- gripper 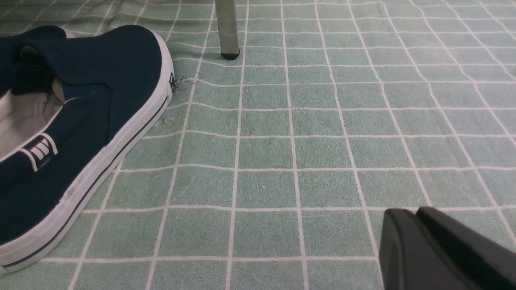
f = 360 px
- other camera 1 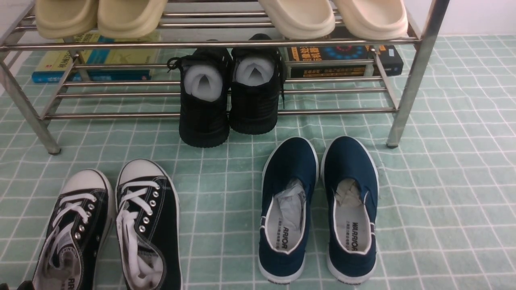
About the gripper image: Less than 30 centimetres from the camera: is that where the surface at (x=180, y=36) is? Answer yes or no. No.
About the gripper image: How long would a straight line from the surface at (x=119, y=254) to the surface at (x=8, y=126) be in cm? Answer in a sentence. It's about 12.5 centimetres.
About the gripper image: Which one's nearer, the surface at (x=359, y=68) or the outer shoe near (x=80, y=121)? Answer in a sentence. That would be the outer shoe near (x=80, y=121).
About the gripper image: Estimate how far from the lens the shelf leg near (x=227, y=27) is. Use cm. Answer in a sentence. It's 39.1 centimetres away.
